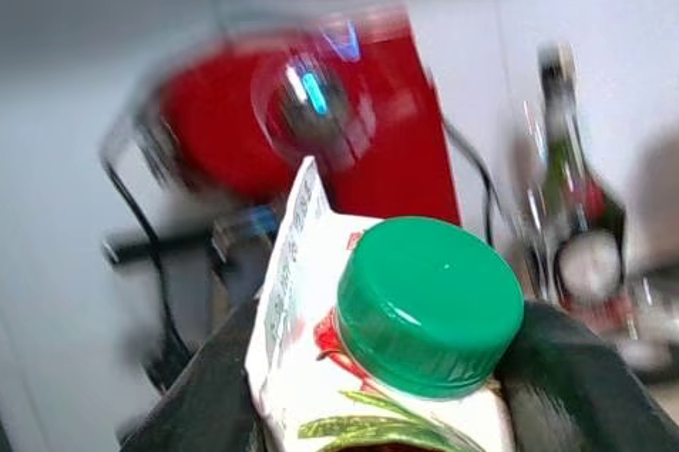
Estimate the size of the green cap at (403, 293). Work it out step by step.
True span ≈ 2.5 cm
Endpoints: (349, 260), (502, 353)
Span in pixels = √((502 - 349)² + (353 - 260)²) = 179 px
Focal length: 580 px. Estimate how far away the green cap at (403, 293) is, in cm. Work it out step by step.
Depth = focal length × true span / span in pixels = 580 × 2.5 / 179 = 8.1 cm
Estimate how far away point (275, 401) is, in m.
0.07
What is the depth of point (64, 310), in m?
0.58
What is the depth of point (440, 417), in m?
0.08
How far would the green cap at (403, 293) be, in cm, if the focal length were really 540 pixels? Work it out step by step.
Depth = focal length × true span / span in pixels = 540 × 2.5 / 179 = 7.5 cm
